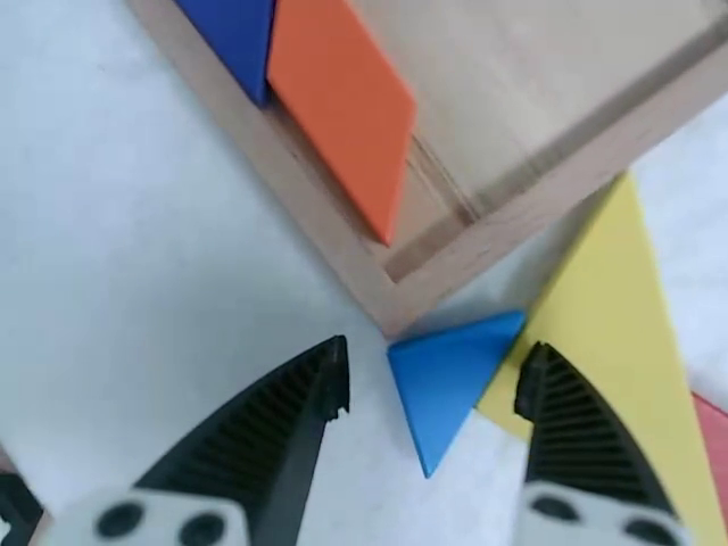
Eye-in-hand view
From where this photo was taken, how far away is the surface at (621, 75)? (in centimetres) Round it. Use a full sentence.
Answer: The surface at (621, 75) has a depth from the camera of 12 centimetres.
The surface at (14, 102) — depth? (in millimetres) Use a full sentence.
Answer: The surface at (14, 102) lies at roughly 116 millimetres from the camera.
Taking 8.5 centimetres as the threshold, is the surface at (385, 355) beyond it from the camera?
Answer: yes
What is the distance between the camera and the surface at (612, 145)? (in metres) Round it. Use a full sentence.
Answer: Relative to the camera, the surface at (612, 145) sits at a depth of 0.12 metres.
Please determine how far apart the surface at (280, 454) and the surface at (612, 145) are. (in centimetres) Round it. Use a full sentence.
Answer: Between the surface at (280, 454) and the surface at (612, 145), the distance is 10 centimetres.
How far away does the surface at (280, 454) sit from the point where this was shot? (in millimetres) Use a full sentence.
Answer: The camera is separated from the surface at (280, 454) by 89 millimetres.
